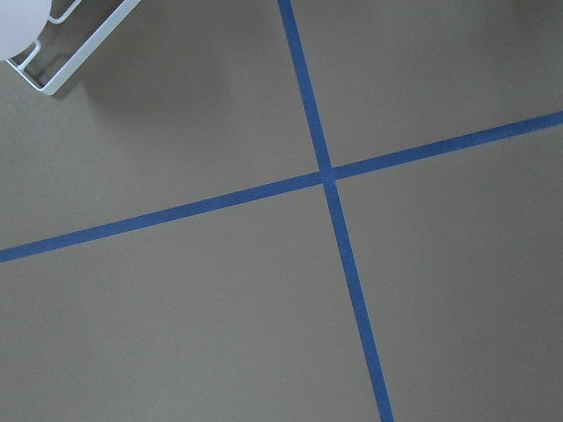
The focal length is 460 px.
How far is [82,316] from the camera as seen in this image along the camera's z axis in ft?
1.239

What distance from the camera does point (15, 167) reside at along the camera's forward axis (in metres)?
0.386

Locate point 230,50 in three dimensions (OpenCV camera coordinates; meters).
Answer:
(-0.041, -0.129, 0.372)

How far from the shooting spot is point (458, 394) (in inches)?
13.78

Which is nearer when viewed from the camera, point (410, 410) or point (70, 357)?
point (410, 410)

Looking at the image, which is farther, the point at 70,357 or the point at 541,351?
the point at 70,357

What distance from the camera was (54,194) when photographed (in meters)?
0.382

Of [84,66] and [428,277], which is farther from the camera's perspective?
[84,66]

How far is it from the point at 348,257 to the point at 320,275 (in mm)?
26

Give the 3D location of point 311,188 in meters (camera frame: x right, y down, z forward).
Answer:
(0.024, -0.018, 0.364)

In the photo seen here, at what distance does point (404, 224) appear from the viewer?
0.357m

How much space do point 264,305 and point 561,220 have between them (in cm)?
23.6

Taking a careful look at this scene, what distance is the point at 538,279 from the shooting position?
0.347 metres

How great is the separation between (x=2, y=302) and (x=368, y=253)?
0.999ft

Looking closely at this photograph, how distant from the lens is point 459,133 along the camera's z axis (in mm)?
355

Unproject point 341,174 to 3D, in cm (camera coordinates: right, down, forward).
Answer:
(4.7, -2.8, 36.2)

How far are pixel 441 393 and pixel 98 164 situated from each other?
32.7 cm

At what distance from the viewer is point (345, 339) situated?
359 mm

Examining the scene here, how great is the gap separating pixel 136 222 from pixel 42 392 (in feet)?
0.534

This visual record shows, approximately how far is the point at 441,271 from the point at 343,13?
0.708ft

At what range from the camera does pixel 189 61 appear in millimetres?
374
